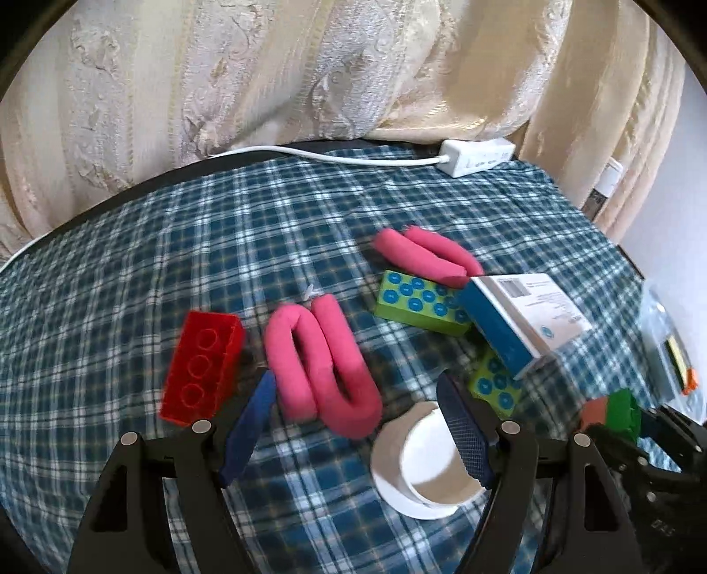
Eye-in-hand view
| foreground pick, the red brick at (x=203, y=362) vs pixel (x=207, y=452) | Pixel (x=207, y=452) |
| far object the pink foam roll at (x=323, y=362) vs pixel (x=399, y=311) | Pixel (x=399, y=311) |
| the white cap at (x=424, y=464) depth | 4 in |
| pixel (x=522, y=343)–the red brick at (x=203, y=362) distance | 6 in |
